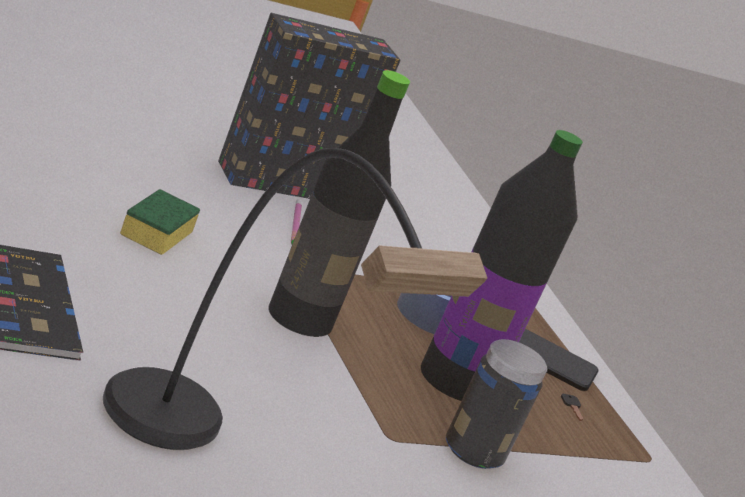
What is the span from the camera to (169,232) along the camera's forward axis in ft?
5.371

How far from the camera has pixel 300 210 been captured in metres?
1.873

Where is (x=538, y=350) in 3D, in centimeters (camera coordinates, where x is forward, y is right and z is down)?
(176.4, 19.9, 12.3)

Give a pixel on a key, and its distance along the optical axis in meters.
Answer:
[573,404], 1.687 meters

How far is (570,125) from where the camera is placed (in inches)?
225.59

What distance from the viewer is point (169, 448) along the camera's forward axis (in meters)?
1.330

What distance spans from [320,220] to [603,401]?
0.425 meters

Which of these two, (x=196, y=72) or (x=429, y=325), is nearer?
(x=429, y=325)

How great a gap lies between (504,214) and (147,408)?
1.408ft

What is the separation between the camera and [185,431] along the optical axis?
133.6cm

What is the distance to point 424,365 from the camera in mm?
1628

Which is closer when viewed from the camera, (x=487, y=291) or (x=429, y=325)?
(x=487, y=291)

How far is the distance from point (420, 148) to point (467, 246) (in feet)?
1.006

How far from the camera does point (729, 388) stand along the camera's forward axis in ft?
13.538

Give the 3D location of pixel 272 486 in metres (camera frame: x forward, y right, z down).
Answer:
(1.343, -0.091, 0.218)

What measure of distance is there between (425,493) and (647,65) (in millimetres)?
5822

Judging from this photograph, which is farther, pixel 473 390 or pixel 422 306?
pixel 422 306

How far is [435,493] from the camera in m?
1.430

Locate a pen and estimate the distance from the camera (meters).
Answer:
[296,219], 1.843 meters
